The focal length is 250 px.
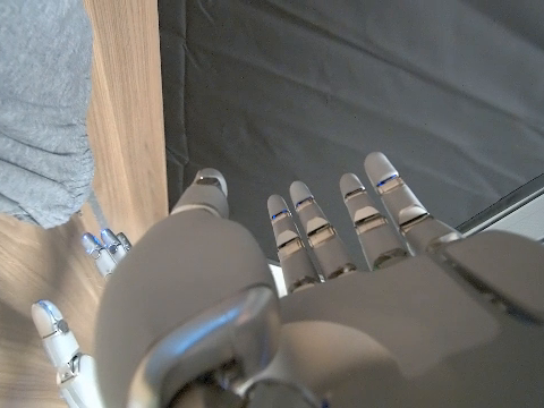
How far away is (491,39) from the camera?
0.38 metres

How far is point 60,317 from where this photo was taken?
24.5cm

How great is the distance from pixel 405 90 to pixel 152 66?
1.533 ft

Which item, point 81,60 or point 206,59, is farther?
point 206,59

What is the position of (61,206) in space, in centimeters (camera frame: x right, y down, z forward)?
(-20.0, 0.3, 24.2)

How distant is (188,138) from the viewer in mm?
625

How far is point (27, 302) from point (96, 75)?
0.962ft

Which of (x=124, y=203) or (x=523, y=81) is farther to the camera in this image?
(x=124, y=203)

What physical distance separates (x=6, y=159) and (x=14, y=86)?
0.05 m

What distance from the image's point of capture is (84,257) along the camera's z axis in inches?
17.22

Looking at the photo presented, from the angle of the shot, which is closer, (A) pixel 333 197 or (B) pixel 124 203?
(B) pixel 124 203

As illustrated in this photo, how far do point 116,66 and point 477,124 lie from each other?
2.050 ft

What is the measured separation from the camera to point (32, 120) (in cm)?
18.9

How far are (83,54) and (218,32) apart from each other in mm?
294

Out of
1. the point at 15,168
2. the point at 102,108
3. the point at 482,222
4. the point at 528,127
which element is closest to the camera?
the point at 15,168

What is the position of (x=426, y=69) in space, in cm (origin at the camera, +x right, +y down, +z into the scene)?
(25.9, -20.5, 42.4)

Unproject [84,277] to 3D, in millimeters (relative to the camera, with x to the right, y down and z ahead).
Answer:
(-339, 122, 455)

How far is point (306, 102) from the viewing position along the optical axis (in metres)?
0.50

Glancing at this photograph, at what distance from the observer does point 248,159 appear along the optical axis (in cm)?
63.5

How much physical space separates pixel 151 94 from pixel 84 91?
1.040 ft

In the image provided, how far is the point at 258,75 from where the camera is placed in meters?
0.48

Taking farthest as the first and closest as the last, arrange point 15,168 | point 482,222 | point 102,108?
point 482,222 > point 102,108 > point 15,168

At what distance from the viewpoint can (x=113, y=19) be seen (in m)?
0.36
